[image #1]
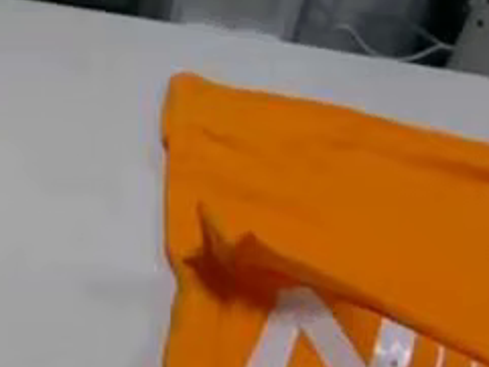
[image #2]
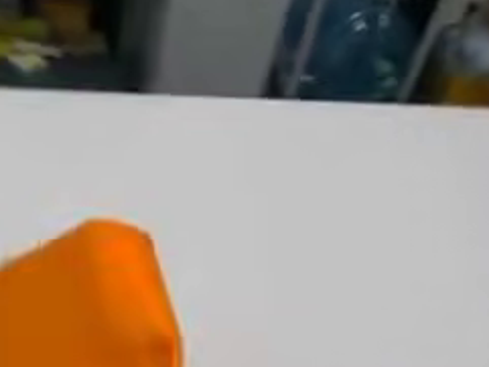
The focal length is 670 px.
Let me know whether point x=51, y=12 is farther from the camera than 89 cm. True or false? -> True.
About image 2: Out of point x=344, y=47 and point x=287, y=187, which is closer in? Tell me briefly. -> point x=287, y=187
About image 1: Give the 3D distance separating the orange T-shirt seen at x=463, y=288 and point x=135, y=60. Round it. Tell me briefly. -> It's about 27 cm.
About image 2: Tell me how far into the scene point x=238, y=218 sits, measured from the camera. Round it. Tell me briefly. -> I'd estimate 51 cm.
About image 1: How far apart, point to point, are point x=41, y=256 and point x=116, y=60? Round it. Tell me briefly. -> I get 23 cm.
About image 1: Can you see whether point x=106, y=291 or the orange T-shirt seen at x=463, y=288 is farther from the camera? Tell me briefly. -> The orange T-shirt seen at x=463, y=288.
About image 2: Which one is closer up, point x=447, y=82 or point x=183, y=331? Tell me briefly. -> Point x=183, y=331 is nearer.
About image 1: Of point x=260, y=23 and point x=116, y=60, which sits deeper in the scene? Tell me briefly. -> That would be point x=260, y=23.
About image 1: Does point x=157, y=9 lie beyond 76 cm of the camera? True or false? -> True.
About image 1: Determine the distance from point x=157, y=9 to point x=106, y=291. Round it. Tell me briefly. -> I get 146 cm.
